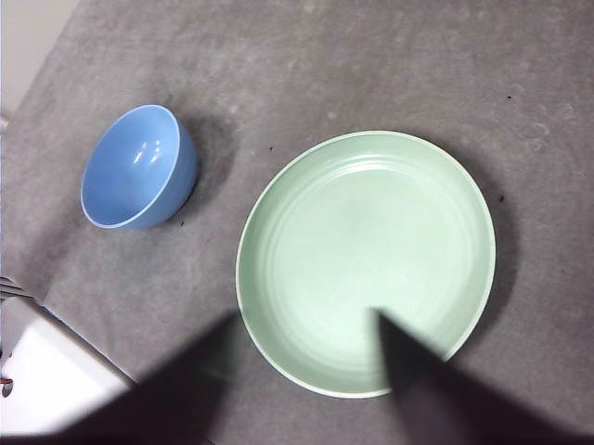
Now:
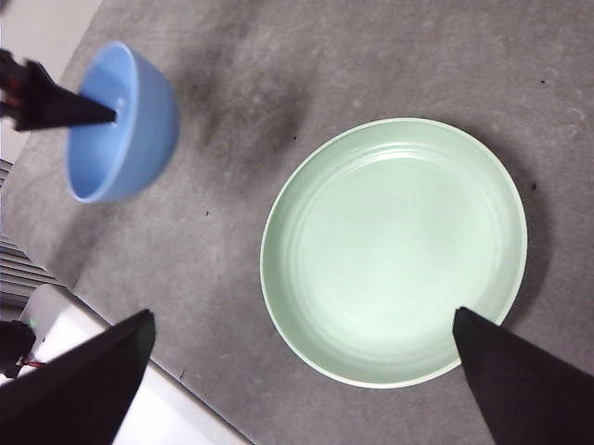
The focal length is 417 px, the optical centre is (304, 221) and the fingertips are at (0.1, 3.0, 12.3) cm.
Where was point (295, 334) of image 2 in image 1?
[270, 344]
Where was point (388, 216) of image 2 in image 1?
[362, 226]
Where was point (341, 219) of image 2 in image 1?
[316, 228]
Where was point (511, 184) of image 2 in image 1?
[480, 196]
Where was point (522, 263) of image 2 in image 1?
[491, 272]
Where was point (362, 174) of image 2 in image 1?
[337, 185]
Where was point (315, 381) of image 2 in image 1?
[291, 392]
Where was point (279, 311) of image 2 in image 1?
[255, 322]
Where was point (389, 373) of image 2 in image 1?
[364, 382]
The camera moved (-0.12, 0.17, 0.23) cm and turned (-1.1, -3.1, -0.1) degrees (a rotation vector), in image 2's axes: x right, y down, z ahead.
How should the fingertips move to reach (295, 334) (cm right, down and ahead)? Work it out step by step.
In image 1: (270, 344)
Lens distortion: small
Without the rotation = (270, 344) rotated by (1.1, 3.1, 0.1) degrees = (293, 335)
Disparity in x = 293 - 295 = -2 px, too small to triangulate
Depth by eye ≈ 31.7 cm
Right of the camera = (x - centre x) * depth / focal length = (295 - 304) * 31.7 / 417 = -0.7 cm
Down from the camera = (y - centre y) * depth / focal length = (334 - 221) * 31.7 / 417 = 8.6 cm
Offset = (right, down, depth) - fingertips = (-0.7, 8.6, 31.7) - (0.1, 3.0, 12.3) = (-0.8, 5.6, 19.4) cm
Between the fingers? no
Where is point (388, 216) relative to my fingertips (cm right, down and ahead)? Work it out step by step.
In image 1: (362, 226)
Lens distortion: small
Without the rotation = (362, 226) rotated by (1.1, 3.1, 0.1) degrees = (385, 218)
Disparity in x = 385 - 388 = -3 px, too small to triangulate
Depth by eye ≈ 32.9 cm
Right of the camera = (x - centre x) * depth / focal length = (388 - 304) * 32.9 / 417 = 6.6 cm
Down from the camera = (y - centre y) * depth / focal length = (216 - 221) * 32.9 / 417 = -0.4 cm
Offset = (right, down, depth) - fingertips = (6.6, -0.4, 32.9) - (0.1, 3.0, 12.3) = (6.5, -3.4, 20.6) cm
Between the fingers? no
